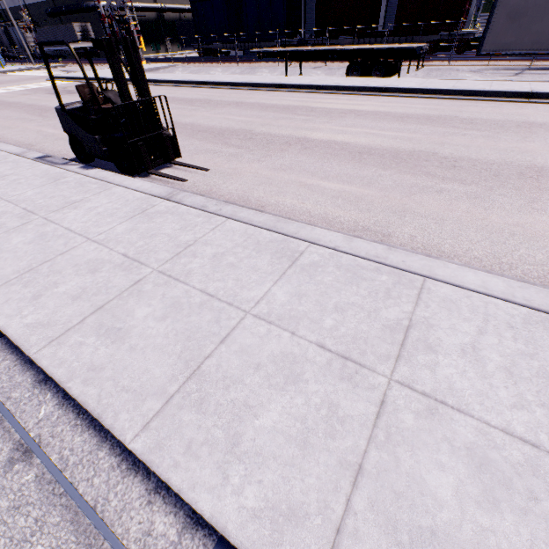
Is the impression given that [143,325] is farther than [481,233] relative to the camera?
No

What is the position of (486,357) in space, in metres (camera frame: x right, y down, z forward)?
(1.57, 0.62, 2.07)

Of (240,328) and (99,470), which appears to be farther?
(240,328)

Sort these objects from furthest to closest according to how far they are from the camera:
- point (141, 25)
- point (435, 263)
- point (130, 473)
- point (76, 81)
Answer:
point (141, 25)
point (76, 81)
point (435, 263)
point (130, 473)

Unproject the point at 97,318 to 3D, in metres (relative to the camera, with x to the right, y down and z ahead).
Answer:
(-1.60, 0.40, 2.56)

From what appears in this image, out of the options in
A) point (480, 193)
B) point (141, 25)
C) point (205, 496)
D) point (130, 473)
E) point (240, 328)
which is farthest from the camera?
point (141, 25)

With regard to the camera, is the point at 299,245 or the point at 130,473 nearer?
the point at 130,473

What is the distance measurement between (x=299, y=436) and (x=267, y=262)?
1.76 metres

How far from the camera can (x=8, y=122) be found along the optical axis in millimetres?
10874

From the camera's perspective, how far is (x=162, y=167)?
247 inches

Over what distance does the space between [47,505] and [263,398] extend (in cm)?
137

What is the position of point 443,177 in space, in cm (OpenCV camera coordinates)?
(314, -180, 518)

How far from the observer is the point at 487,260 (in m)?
3.32

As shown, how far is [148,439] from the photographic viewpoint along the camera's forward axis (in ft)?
5.79

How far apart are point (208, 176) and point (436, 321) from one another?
4.97 meters

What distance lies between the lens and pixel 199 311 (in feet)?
8.44

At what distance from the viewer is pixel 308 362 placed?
2.11m

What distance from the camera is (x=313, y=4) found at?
1075 inches

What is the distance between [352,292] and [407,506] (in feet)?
5.19

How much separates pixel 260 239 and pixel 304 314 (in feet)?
4.23

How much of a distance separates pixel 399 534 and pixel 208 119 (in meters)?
11.1

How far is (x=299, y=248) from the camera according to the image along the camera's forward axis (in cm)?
324

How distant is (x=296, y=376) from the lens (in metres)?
2.03
